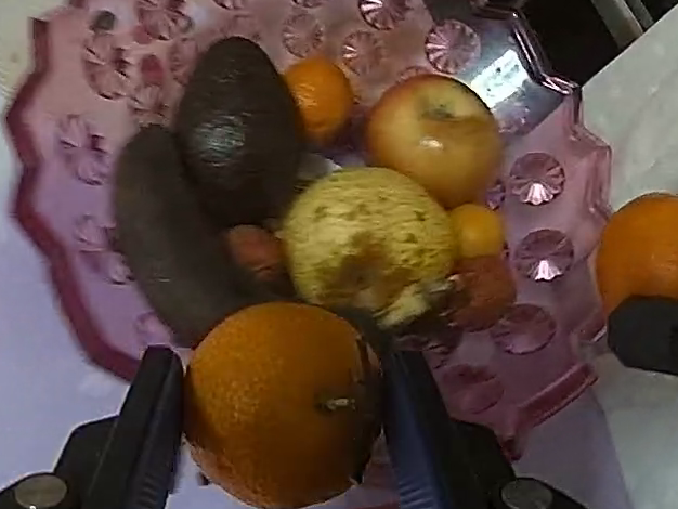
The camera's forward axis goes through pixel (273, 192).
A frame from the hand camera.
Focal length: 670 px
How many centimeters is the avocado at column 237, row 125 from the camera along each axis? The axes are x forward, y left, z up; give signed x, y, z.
(26.7, 1.5, 3.1)

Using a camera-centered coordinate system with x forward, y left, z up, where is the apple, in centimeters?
(28.8, -6.9, 3.2)

